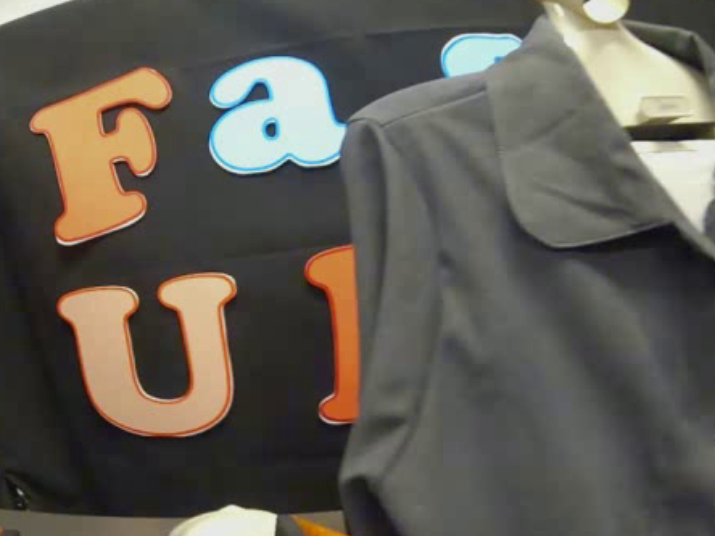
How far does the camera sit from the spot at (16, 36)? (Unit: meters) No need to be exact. 0.88 m
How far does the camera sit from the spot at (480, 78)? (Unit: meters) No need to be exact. 0.31 m
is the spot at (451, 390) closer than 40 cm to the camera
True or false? true
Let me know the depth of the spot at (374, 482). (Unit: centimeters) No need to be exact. 24 cm
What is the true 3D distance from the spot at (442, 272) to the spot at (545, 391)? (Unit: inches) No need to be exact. 3 in
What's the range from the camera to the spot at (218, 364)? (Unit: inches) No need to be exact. 34 in
